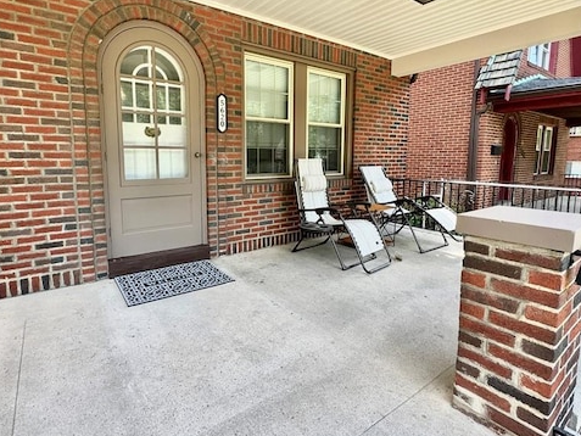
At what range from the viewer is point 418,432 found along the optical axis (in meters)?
1.54

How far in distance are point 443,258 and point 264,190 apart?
2.10m

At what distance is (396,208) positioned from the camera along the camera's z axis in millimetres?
4502

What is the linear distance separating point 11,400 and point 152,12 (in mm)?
3009

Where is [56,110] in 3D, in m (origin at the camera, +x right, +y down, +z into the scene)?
(-1.88, -0.87, 2.50)

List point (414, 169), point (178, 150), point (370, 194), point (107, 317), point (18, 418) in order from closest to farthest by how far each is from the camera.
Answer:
point (18, 418) < point (107, 317) < point (178, 150) < point (370, 194) < point (414, 169)

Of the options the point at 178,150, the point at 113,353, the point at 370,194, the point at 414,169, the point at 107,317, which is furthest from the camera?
the point at 414,169

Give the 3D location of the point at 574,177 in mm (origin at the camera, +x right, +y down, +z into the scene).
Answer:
(9340, -1448, 12295)

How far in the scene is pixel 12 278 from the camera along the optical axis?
8.26 ft

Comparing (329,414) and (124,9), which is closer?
(329,414)

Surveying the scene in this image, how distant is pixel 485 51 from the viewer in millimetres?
4393

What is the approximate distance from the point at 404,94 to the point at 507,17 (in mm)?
1753

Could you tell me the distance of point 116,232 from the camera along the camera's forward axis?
2.98 metres

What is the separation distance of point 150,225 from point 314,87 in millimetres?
2733

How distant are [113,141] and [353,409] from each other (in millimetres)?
2674

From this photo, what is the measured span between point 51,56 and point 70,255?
1.62 m

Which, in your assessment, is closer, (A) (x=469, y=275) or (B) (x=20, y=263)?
(A) (x=469, y=275)

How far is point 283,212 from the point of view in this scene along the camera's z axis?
4.23 m

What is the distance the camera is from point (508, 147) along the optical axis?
9.06 metres

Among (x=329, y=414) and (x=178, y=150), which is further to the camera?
(x=178, y=150)

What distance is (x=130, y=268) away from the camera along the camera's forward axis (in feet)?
10.1

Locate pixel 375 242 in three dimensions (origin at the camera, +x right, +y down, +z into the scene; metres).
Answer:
(0.84, 0.23, 3.60)

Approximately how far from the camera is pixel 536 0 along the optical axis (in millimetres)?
3413
